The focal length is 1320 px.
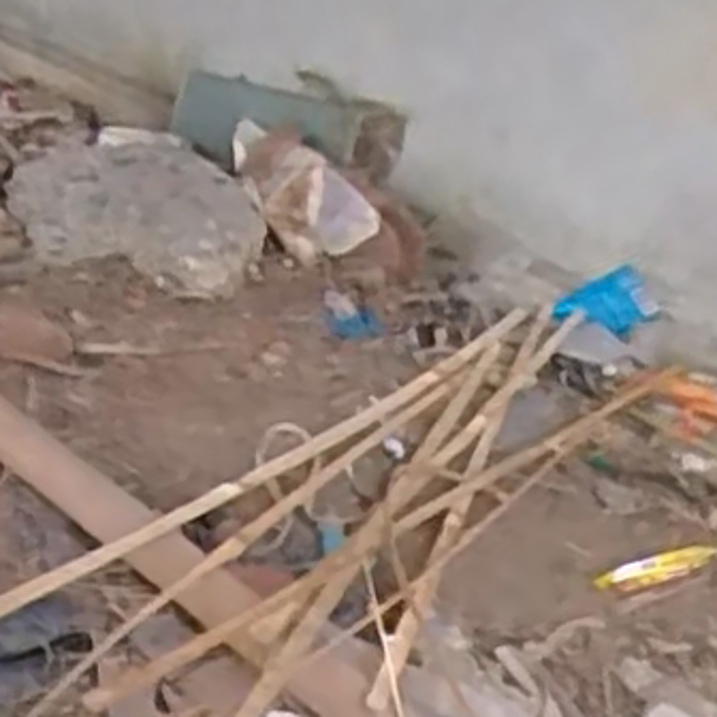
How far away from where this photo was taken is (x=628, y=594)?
1.220 m

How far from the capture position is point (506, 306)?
5.180 ft

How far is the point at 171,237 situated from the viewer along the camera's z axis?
1389 millimetres

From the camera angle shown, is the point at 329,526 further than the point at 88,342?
No

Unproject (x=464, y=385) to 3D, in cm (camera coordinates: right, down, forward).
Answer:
(10.8, 3.0, 141.8)

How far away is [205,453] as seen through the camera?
48.12 inches

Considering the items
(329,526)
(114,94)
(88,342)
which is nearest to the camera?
(329,526)

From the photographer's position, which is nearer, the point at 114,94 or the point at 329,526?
the point at 329,526

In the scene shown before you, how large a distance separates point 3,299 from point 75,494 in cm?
31.8

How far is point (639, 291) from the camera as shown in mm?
1560

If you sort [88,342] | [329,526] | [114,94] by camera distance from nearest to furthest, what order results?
1. [329,526]
2. [88,342]
3. [114,94]

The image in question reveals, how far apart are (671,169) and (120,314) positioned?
615 millimetres

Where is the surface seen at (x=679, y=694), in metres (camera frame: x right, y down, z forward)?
(0.270, 0.285, 1.139)

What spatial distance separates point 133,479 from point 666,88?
2.350 feet

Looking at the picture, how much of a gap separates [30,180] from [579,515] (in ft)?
2.346

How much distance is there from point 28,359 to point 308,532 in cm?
32.7

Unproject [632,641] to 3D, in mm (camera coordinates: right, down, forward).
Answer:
(238, 249, 1180)

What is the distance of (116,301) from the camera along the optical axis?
4.450ft

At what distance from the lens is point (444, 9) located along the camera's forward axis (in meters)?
1.528

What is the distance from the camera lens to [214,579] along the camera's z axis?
1.046 m

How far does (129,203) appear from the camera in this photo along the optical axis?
1408 millimetres

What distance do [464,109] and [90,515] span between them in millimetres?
720
